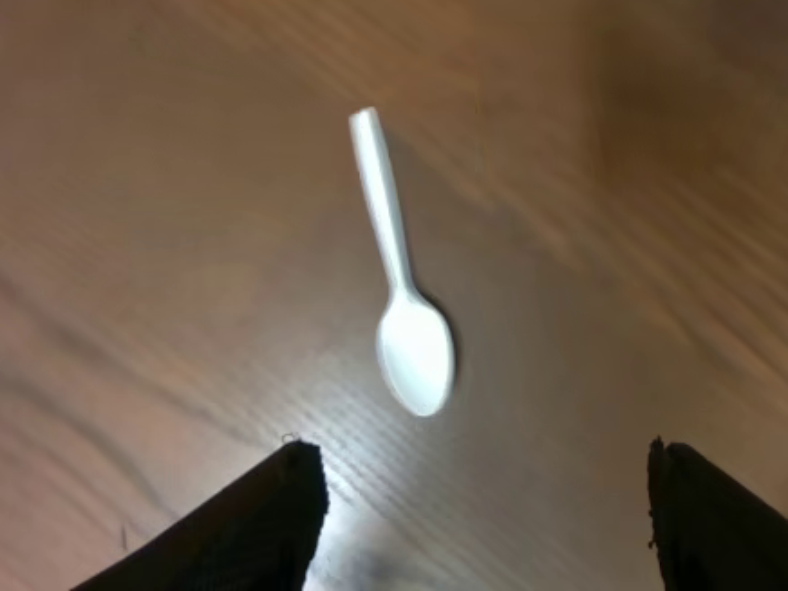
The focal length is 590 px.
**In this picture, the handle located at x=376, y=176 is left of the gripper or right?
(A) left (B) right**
(A)

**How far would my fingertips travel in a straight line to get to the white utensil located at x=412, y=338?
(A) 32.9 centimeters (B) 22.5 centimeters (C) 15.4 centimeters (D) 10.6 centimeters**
(B)

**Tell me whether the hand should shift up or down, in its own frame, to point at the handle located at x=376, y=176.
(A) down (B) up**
(A)

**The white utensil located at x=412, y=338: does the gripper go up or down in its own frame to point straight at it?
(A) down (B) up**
(A)

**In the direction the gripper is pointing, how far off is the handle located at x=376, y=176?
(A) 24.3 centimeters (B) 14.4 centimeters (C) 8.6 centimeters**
(A)

